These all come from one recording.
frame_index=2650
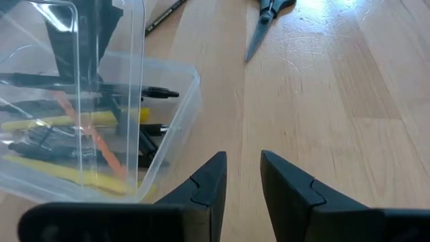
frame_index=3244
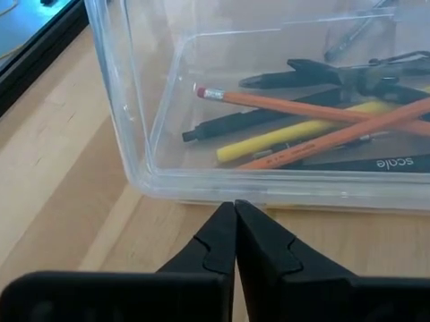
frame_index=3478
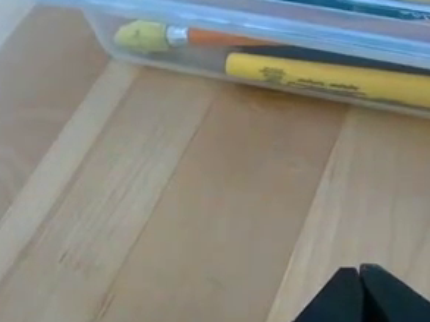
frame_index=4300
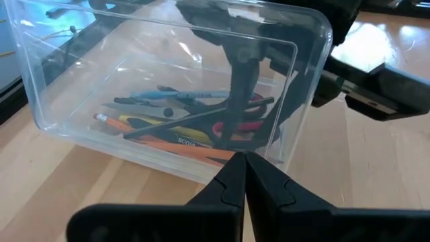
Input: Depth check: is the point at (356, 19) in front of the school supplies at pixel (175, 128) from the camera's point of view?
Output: no
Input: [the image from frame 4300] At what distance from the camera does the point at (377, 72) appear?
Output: 13.8 centimetres
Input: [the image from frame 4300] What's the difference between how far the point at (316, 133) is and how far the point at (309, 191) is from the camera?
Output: 17.6 centimetres
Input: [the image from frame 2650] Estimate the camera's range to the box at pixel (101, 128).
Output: 18.2 centimetres
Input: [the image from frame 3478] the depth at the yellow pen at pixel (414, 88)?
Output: 14.1 centimetres
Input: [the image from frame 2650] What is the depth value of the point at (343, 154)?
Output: 17.6 centimetres
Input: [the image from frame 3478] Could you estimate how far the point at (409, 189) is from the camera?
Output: 14.0 centimetres
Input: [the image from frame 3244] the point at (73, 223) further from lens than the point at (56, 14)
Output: no
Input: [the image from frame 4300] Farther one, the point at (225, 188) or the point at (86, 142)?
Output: the point at (86, 142)
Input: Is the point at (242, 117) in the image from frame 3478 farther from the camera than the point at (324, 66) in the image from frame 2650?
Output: no
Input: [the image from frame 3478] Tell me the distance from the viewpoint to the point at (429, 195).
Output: 13.8 centimetres
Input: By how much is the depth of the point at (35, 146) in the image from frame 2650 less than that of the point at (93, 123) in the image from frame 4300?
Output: 6.1 centimetres
